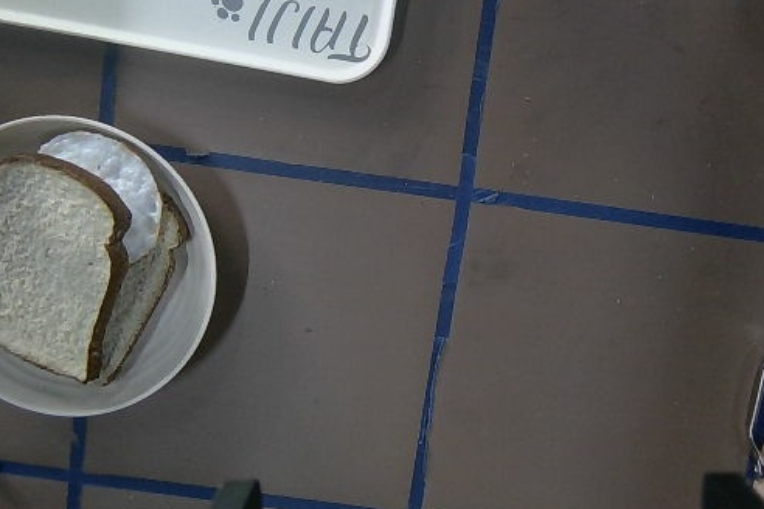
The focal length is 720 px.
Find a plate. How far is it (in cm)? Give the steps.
Location: (166, 345)
Edges: (69, 117), (69, 415)
Apparent span = 415 - 117 = 298 px
Real span ~ 19.9 cm
Depth = focal length * real span / apparent span = 720 * 19.9 / 298 = 48.1 cm
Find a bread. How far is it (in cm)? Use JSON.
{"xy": [42, 259], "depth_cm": 45.4}
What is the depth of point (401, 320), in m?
0.502
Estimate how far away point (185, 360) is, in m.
0.477
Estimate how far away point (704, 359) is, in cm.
50.6
